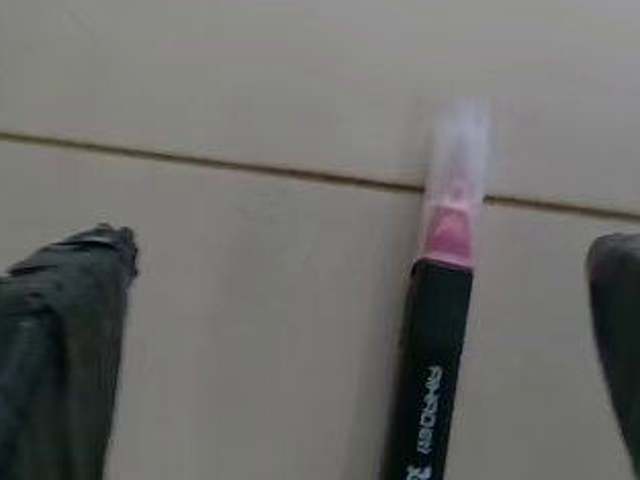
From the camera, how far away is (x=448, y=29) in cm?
20.2

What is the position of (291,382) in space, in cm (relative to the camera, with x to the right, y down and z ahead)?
(-0.6, 3.0, 17.3)

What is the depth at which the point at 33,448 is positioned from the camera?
0.212ft

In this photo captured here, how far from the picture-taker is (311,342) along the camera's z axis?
0.579ft

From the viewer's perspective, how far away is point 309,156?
18.4 cm

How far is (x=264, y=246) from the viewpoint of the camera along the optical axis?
18.4cm

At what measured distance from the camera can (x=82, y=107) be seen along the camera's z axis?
0.18 metres

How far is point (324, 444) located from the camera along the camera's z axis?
16.9 centimetres

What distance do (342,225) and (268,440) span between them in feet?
0.17

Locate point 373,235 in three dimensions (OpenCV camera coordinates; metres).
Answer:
(0.012, -0.001, 0.188)

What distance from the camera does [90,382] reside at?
8.0 cm

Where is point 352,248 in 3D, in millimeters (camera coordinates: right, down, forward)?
(7, 2, 186)

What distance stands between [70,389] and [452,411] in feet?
0.36

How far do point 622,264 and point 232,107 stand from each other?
111 mm

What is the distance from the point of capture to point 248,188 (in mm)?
188

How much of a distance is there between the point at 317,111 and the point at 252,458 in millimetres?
79
